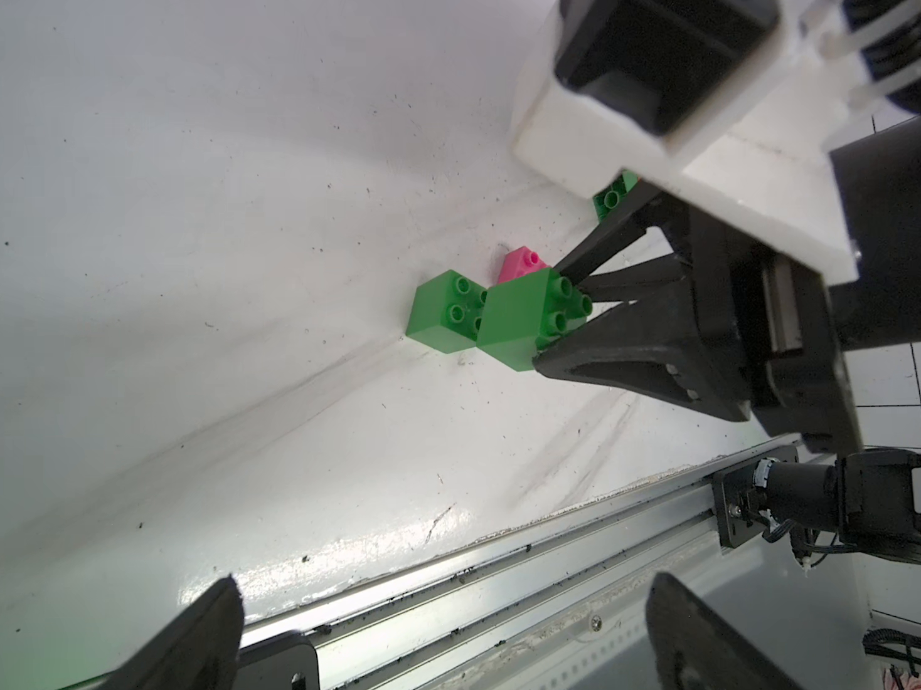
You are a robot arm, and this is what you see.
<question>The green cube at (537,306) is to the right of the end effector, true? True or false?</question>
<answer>true</answer>
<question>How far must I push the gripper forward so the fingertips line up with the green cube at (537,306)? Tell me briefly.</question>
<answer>About 4.3 inches along the axis.</answer>
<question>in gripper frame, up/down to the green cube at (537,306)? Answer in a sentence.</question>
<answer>Jog 0.9 inches up.</answer>
